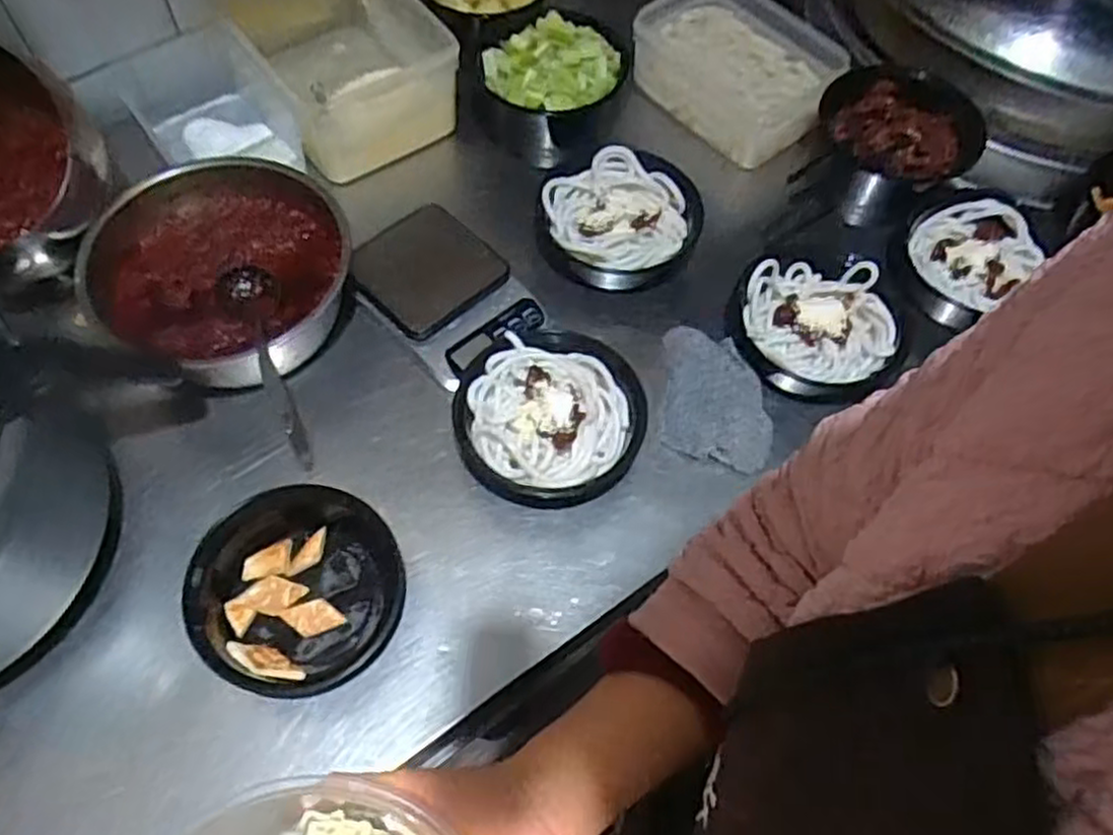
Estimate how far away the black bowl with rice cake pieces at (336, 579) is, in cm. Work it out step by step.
Edges: (181, 592), (406, 591)
Physical size ≈ 18.5 cm
Apparent size = √((406 − 181)² + (592 − 591)²) = 225 px
Focal length ≈ 760 px
Depth = focal length × physical size ÷ apparent size = 760 × 18.5 ÷ 225 = 62.5 cm
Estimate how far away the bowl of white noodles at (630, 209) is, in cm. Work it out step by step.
Edges: (535, 218), (704, 218)
Physical size ≈ 17.9 cm
Apparent size = 704 − 535 = 169 px
Depth = focal length × physical size ÷ apparent size = 760 × 17.9 ÷ 169 = 80.5 cm
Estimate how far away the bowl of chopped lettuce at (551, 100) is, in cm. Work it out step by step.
Edges: (548, 8), (548, 172)
Physical size ≈ 18.3 cm
Apparent size = 172 − 8 = 164 px
Depth = focal length × physical size ÷ apparent size = 760 × 18.3 ÷ 164 = 84.8 cm
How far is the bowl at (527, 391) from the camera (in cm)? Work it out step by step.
Edges: (450, 416), (648, 416)
Physical size ≈ 18.0 cm
Apparent size = 648 − 450 = 198 px
Depth = focal length × physical size ÷ apparent size = 760 × 18.0 ÷ 198 = 69.1 cm
